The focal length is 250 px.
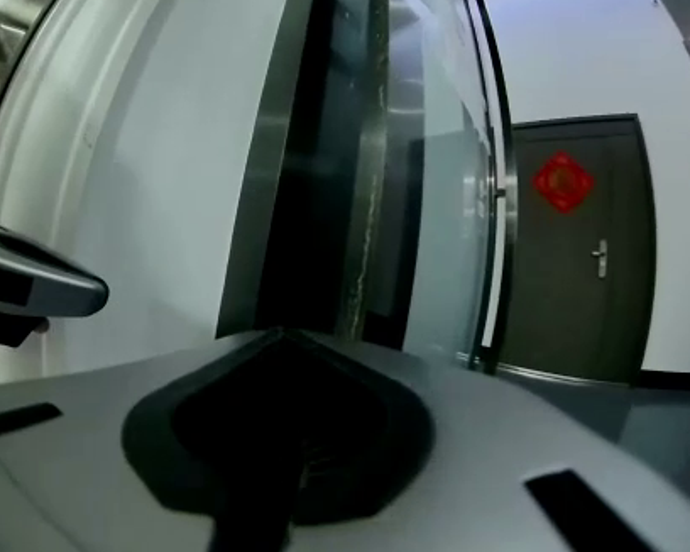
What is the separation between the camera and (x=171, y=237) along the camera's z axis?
0.24 m

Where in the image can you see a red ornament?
[564, 180]

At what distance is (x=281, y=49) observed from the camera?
0.27 metres

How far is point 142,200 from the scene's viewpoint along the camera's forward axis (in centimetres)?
20.1

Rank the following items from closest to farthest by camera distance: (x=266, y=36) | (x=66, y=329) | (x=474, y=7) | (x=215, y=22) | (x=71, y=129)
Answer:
(x=71, y=129) → (x=66, y=329) → (x=215, y=22) → (x=266, y=36) → (x=474, y=7)

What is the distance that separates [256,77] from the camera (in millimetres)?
269

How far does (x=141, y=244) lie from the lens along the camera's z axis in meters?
0.21

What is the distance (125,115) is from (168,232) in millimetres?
137

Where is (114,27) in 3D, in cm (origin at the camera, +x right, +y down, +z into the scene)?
(-22.7, -24.2, 10.7)

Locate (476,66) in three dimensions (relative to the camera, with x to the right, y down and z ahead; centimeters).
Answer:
(49.3, -66.2, 66.3)

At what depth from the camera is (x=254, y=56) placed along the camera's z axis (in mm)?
257

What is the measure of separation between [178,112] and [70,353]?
29.0 cm

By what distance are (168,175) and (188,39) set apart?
17.7cm

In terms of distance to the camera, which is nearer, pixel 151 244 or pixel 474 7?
pixel 151 244

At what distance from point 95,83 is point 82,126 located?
4.7 cm

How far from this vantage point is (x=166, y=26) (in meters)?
0.15

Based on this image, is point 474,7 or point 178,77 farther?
point 474,7

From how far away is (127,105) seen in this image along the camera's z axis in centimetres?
15.6
